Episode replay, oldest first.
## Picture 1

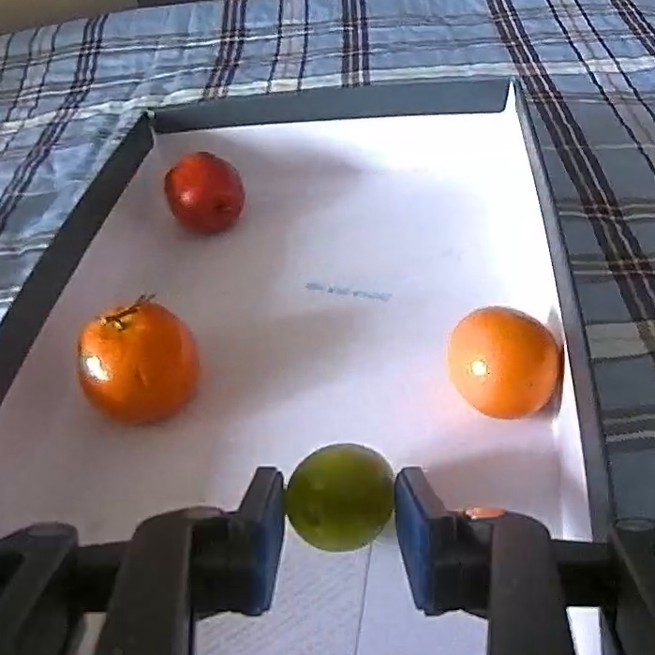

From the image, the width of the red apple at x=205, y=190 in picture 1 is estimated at 3cm.
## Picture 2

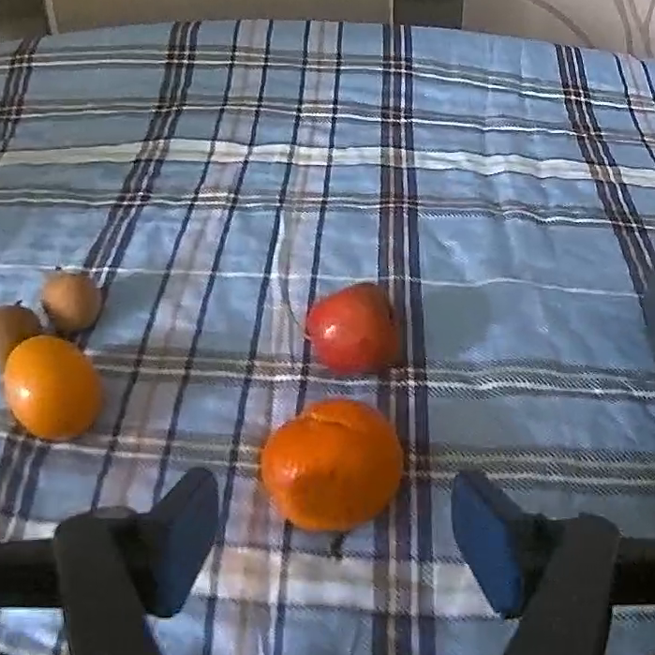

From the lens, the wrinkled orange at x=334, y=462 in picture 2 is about 18cm away.
